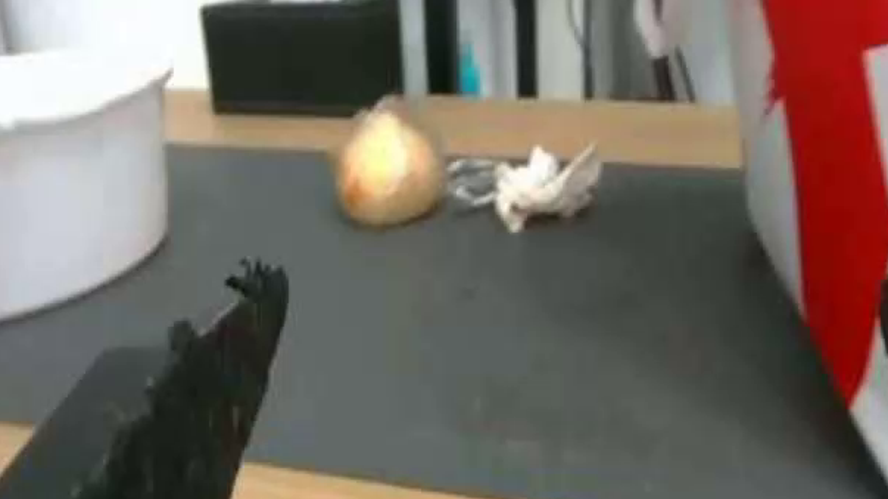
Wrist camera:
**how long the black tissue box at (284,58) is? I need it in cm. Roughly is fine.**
23

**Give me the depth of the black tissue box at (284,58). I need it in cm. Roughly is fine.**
83

